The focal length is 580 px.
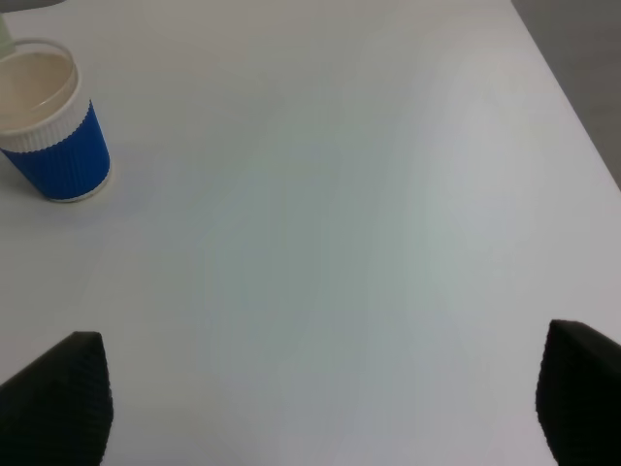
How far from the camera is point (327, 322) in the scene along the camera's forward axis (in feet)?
1.245

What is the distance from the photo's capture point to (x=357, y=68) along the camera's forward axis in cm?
53.1

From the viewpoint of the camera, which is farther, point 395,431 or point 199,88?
point 199,88

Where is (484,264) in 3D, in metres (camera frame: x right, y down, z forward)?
(0.121, 0.019, 0.401)

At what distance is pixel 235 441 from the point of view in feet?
1.106

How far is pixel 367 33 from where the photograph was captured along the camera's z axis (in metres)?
0.562

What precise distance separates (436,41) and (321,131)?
15.7 cm

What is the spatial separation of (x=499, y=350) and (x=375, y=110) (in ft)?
0.758

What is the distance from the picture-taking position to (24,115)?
1.210 ft

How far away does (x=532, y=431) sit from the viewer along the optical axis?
0.334 m

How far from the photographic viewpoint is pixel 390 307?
0.385 metres

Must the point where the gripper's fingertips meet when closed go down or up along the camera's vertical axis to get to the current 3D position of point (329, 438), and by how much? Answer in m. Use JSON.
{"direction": "down", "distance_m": 0.084}

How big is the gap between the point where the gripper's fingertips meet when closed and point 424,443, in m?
0.237

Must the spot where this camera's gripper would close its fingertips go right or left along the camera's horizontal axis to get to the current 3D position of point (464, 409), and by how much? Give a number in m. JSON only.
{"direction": "right", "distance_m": 0.086}

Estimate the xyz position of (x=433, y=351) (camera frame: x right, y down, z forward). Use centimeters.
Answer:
(7.8, 7.2, 36.4)

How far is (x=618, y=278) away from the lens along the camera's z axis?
39.0 cm

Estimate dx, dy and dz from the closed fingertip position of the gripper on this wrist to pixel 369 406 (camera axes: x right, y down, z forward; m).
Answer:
(0.031, 0.069, 0.226)

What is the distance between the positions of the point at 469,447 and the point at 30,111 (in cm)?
33.0

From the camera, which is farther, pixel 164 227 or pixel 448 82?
pixel 448 82

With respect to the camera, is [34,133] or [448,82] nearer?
[34,133]

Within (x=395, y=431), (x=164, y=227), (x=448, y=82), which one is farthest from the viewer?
(x=448, y=82)

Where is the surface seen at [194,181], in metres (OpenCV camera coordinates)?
(-0.089, -0.044, 0.459)

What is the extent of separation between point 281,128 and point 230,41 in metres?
0.134

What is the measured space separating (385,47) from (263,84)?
122 mm

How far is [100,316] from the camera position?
390 mm

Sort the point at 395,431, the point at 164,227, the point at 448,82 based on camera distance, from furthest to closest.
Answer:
the point at 448,82
the point at 164,227
the point at 395,431

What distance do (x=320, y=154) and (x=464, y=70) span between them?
161 millimetres
